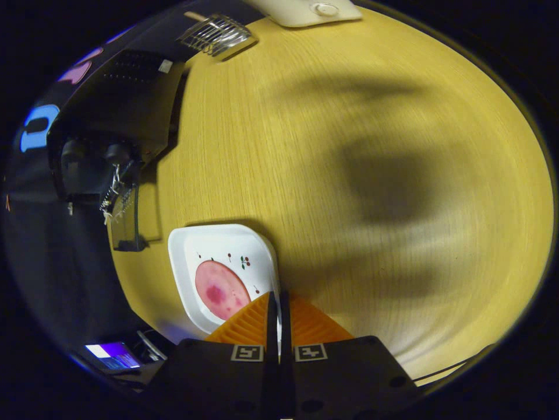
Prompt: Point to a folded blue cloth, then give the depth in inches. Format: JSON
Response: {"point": null, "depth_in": null}

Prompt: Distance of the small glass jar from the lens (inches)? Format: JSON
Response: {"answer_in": null}

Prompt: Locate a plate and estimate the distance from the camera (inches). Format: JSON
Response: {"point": [183, 257], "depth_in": 7.7}

